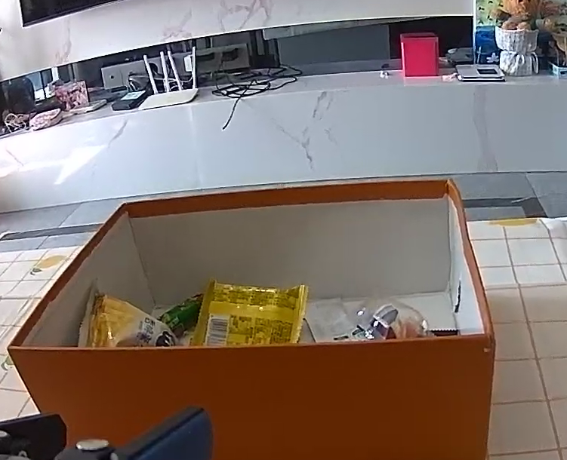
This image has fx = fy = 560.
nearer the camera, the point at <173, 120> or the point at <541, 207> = the point at <541, 207>
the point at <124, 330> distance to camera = 0.4 metres
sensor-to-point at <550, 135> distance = 1.7 metres
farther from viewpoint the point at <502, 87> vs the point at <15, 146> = the point at <15, 146>
